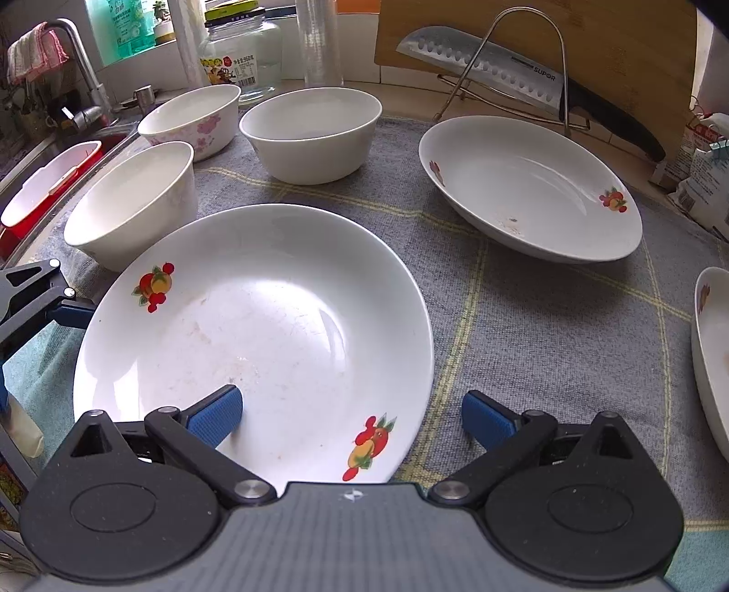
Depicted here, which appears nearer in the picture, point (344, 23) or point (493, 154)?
point (493, 154)

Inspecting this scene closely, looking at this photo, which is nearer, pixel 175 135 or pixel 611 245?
pixel 611 245

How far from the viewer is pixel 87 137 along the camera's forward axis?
434mm

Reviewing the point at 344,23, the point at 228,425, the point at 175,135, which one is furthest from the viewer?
the point at 344,23

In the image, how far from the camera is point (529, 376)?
156mm

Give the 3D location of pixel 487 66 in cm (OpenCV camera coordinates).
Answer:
(13.1, -24.2, 24.9)

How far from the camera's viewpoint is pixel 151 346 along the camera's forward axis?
16.4cm

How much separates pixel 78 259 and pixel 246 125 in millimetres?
176

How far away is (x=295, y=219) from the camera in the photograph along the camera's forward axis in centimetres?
18.1

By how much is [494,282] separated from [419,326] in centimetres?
8.0

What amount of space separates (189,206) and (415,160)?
0.180 m

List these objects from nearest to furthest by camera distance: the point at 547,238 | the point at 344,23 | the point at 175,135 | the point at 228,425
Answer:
the point at 228,425
the point at 547,238
the point at 175,135
the point at 344,23

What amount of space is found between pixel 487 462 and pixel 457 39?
1.166ft

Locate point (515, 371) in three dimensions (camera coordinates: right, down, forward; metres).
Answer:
(0.083, 0.030, 0.158)

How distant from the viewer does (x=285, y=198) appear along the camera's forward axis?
9.49 inches

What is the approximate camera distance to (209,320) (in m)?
0.172

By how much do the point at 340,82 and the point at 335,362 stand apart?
1.217ft

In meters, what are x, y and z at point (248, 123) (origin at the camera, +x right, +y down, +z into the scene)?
(-0.082, -0.149, 0.228)

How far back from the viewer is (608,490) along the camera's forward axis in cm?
4.3

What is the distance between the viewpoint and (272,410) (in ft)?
0.477

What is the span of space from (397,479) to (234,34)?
481 millimetres

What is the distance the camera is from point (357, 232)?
17.0 cm
